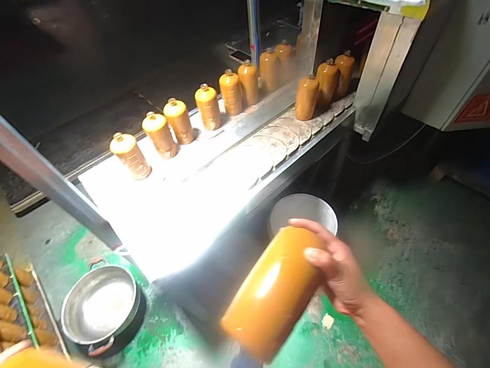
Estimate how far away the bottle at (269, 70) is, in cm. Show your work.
Opposite edges: (268, 47), (268, 93)
Physical size ≈ 21.5 cm
Apparent size = 93 - 47 = 46 px
Focal length ≈ 250 px
Distance from the camera = focal length × physical size / apparent size = 250 × 21.5 / 46 = 116.8 cm
